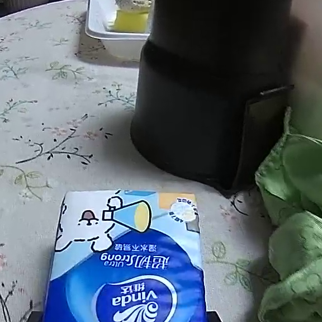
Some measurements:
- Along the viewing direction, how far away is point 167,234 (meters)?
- Approximately 0.12 m
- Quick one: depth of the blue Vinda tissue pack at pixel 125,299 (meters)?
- Approximately 0.10 m
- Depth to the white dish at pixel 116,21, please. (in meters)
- Approximately 0.35 m
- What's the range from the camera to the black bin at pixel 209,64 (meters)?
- Approximately 0.16 m
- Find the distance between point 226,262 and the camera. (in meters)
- Approximately 0.15 m
